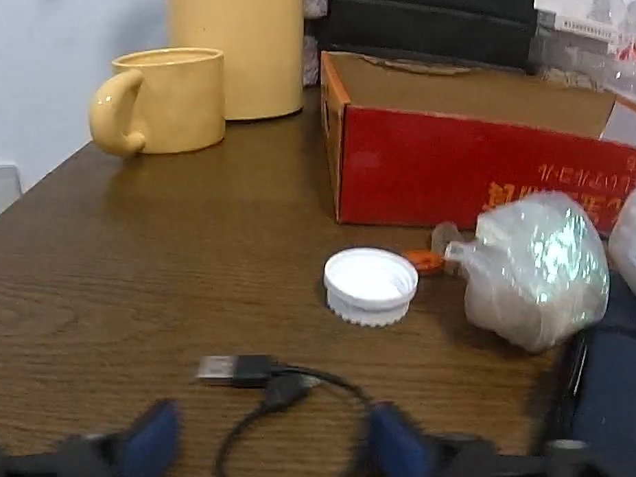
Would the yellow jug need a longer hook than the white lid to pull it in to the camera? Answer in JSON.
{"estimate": "yes"}
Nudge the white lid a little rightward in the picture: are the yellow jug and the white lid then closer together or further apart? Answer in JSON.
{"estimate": "further apart"}
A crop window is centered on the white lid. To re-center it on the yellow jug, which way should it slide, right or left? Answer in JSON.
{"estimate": "left"}
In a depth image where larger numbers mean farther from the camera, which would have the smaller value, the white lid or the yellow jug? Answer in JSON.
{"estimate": "the white lid"}
